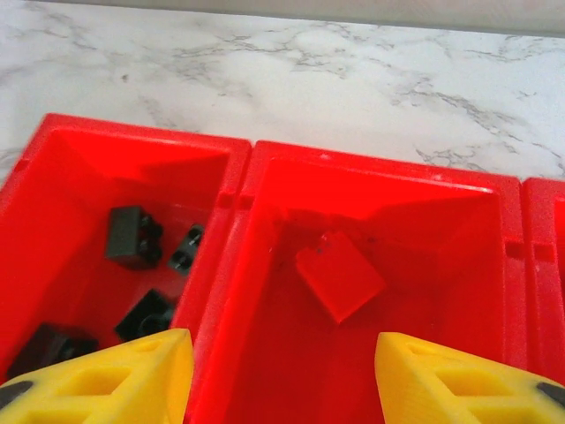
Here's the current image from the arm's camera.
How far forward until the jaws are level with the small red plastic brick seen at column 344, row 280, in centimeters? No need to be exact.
8 cm from the fingertips.
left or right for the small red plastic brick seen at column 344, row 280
The small red plastic brick seen at column 344, row 280? right.
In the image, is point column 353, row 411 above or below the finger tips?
In the image, point column 353, row 411 is below the finger tips.
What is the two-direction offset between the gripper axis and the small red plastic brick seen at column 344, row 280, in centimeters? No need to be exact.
Move 3 cm right and 4 cm down.
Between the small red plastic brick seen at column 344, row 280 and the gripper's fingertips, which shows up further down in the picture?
In the picture, the gripper's fingertips appear further down.
